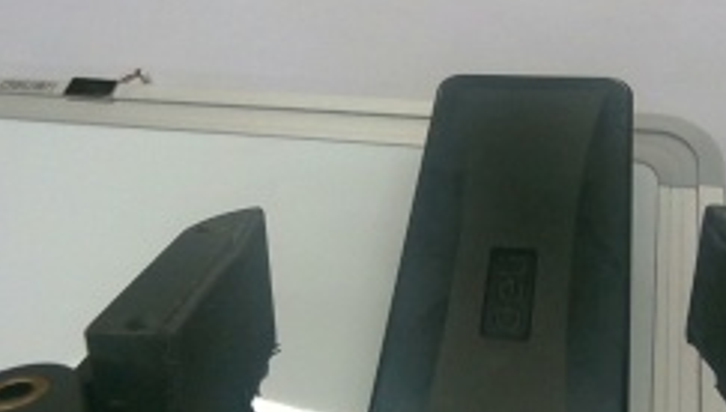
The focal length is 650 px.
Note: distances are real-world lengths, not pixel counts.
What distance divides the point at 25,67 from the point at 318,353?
0.175m

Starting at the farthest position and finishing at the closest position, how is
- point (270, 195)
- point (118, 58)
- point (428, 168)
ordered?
point (118, 58) > point (270, 195) > point (428, 168)

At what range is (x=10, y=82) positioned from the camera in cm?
25.2

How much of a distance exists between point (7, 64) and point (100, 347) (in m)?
0.235

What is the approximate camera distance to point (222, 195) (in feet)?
0.677

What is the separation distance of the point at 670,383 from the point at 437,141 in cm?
8.1

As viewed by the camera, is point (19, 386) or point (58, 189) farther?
point (58, 189)

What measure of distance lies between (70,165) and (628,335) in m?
0.184

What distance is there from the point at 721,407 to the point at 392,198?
0.104m

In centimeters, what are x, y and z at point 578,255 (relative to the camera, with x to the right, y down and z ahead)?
(4.7, 1.1, 13.8)

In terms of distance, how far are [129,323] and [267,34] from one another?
0.198 meters

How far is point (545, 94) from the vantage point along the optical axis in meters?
0.167

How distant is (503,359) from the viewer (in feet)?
0.421

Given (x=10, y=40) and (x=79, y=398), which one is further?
(x=10, y=40)

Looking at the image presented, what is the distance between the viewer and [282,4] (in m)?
0.265

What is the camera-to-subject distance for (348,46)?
0.802 ft

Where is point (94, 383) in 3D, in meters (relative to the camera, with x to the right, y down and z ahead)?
(-0.029, 0.020, 0.073)

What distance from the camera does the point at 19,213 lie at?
21.8 centimetres

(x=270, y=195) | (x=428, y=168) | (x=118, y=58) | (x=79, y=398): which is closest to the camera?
(x=79, y=398)

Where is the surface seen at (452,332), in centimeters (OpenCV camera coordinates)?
(1.9, 2.7, 13.4)

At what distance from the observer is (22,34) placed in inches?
11.02

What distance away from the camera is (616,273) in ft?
0.439
